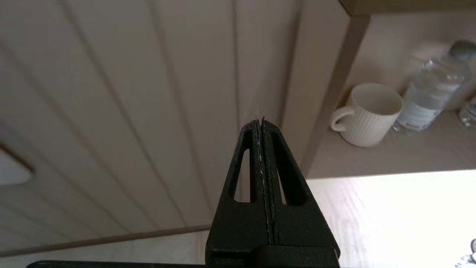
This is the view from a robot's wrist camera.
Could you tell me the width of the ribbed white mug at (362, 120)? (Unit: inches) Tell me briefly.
The ribbed white mug at (362, 120) is roughly 5.1 in across.
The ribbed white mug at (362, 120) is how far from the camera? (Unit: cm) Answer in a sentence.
From where the picture was taken, the ribbed white mug at (362, 120) is about 45.0 cm away.
